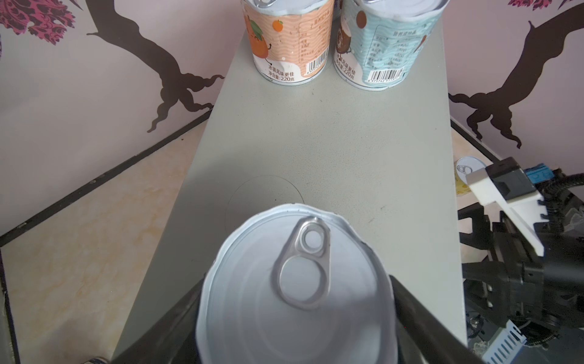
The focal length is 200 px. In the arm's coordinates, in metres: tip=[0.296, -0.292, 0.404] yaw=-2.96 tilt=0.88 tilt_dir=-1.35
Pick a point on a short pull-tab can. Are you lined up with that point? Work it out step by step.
Short pull-tab can: at (294, 314)
Spot straight below the gripper: (293, 290)
Error right in the image ~ 0.001 m
Error up in the image ~ -0.005 m
Image right, in the arm's axes = (cos(yaw), sin(yaw)) = (cos(-2.96), sin(-2.96)) = (-0.984, -0.181)
Image up, in the arm's axes = (-sin(yaw), cos(yaw)) = (0.181, -0.984)
Move = error right * image right + error up * image up = 0.001 * (-0.984, -0.181) + (-0.005) * (0.181, -0.984) = (-0.002, 0.005) m
Goal = tip + move = (0.296, -0.292) + (-0.002, 0.005) = (0.294, -0.287) m
Distance to move = sqrt((-0.002)**2 + 0.005**2) = 0.005 m
Lined up (within 0.02 m)? 0.005 < 0.02, so yes
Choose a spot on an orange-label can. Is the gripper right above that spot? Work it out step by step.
Orange-label can: at (290, 41)
Spot straight below the gripper: (293, 290)
Error right in the image ~ -0.001 m
Error up in the image ~ 0.159 m
Image right, in the arm's axes = (cos(yaw), sin(yaw)) = (cos(-2.96), sin(-2.96)) = (-0.984, -0.181)
Image up, in the arm's axes = (-sin(yaw), cos(yaw)) = (0.181, -0.984)
Move = error right * image right + error up * image up = -0.001 * (-0.984, -0.181) + 0.159 * (0.181, -0.984) = (0.030, -0.156) m
Goal = tip + move = (0.296, -0.292) + (0.030, -0.156) = (0.326, -0.448) m
Distance to move = sqrt(0.030**2 + (-0.156)**2) = 0.159 m
Lined up (within 0.02 m)? 0.159 >= 0.02, so no
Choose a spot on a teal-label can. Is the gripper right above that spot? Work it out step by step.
Teal-label can: at (385, 47)
Spot straight below the gripper: (293, 290)
Error right in the image ~ 0.070 m
Error up in the image ~ 0.153 m
Image right, in the arm's axes = (cos(yaw), sin(yaw)) = (cos(-2.96), sin(-2.96)) = (-0.984, -0.181)
Image up, in the arm's axes = (-sin(yaw), cos(yaw)) = (0.181, -0.984)
Move = error right * image right + error up * image up = 0.070 * (-0.984, -0.181) + 0.153 * (0.181, -0.984) = (-0.041, -0.163) m
Goal = tip + move = (0.296, -0.292) + (-0.041, -0.163) = (0.255, -0.455) m
Distance to move = sqrt((-0.041)**2 + (-0.163)**2) = 0.168 m
Lined up (within 0.02 m)? 0.168 >= 0.02, so no
